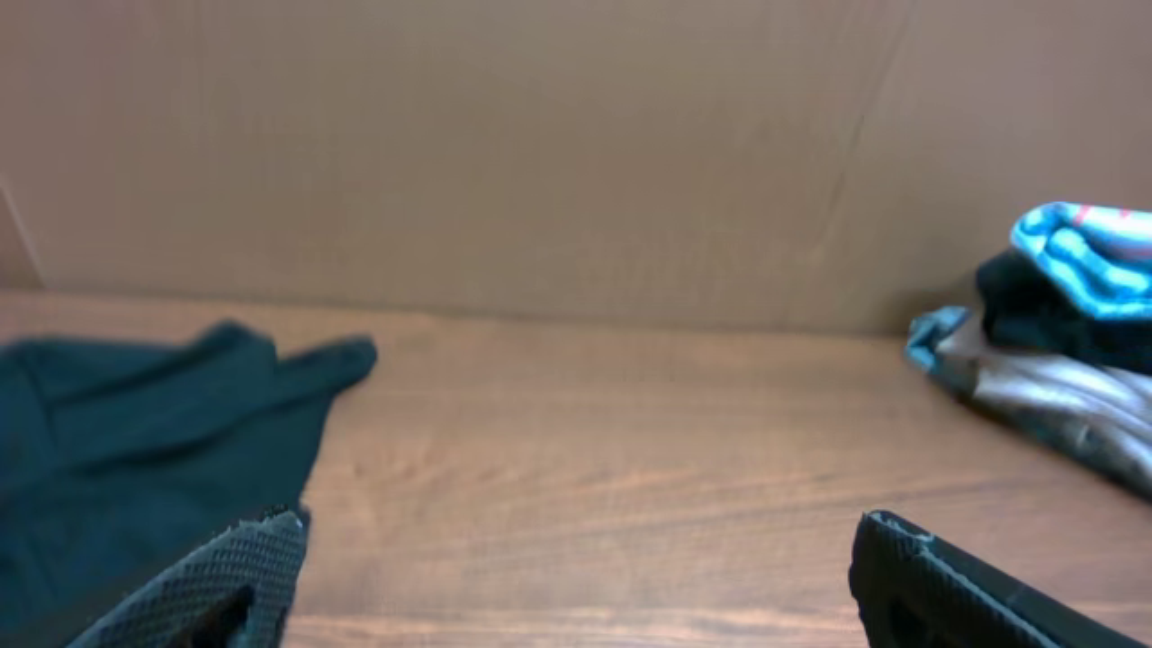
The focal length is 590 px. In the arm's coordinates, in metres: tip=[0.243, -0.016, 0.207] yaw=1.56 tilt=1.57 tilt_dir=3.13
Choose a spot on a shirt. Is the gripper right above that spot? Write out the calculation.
Shirt: at (125, 441)
Where the gripper would land: below the picture
Gap right in the picture ≈ -0.285 m
Gap up in the picture ≈ 0.247 m
Picture right, in the arm's axes = (cos(yaw), sin(yaw)) = (cos(1.56), sin(1.56)) = (0.011, 1.000)
Picture up, in the arm's axes = (-sin(yaw), cos(yaw)) = (-1.000, 0.011)
Move = gap right × picture right + gap up × picture up = -0.285 × (0.011, 1.000) + 0.247 × (-1.000, 0.011) = (-0.250, -0.282) m
New position = tip + move = (0.243, -0.016) + (-0.250, -0.282) = (-0.007, -0.298) m
Length of the move = √((-0.250)² + (-0.282)²) = 0.377 m
Lined up (within 0.02 m)? 0.377 ≥ 0.02, so no
